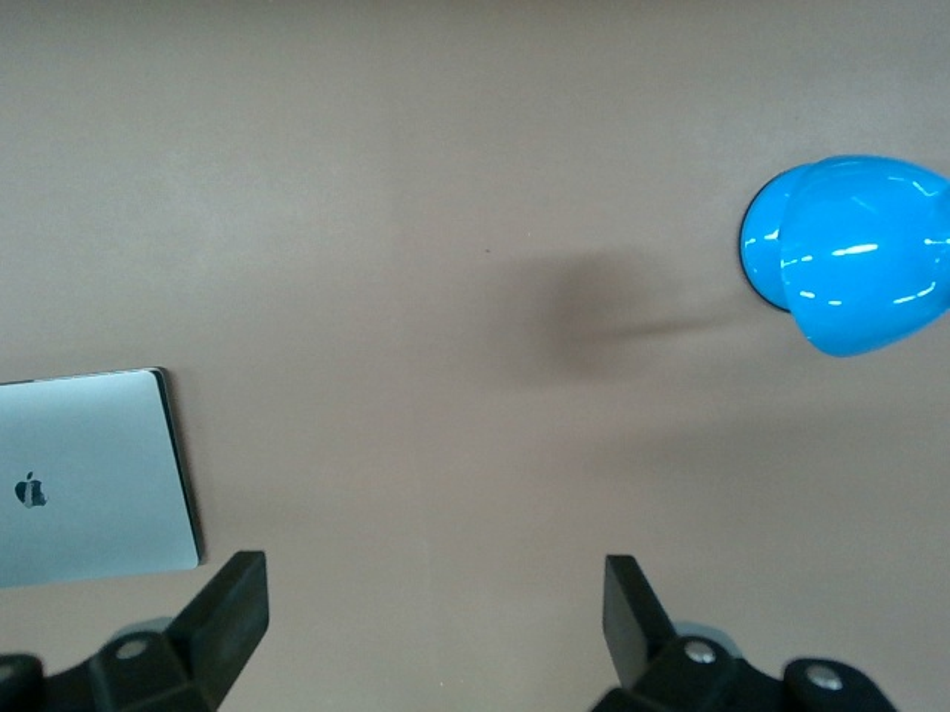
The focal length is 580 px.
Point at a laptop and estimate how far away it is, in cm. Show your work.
Location: (94, 485)
Edge pixels: (81, 375), (101, 576)
Size in pixels = √((101 - 81)² + (576 - 375)²) = 202 px
True size ≈ 21.0 cm
Depth = focal length × true size / size in pixels = 580 × 21.0 / 202 = 60.3 cm
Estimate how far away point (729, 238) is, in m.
0.548
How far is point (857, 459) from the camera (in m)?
0.583
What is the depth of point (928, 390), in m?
0.572
